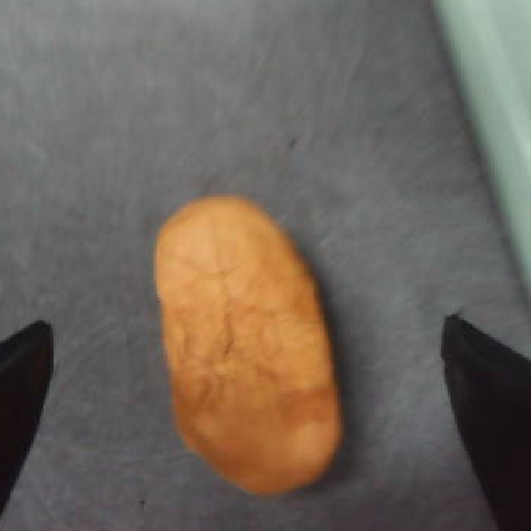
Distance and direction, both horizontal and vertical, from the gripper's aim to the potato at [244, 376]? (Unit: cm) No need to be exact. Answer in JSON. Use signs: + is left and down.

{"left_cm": 0, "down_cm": 5}

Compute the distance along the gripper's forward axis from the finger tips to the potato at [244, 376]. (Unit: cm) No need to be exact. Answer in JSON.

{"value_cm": 5}

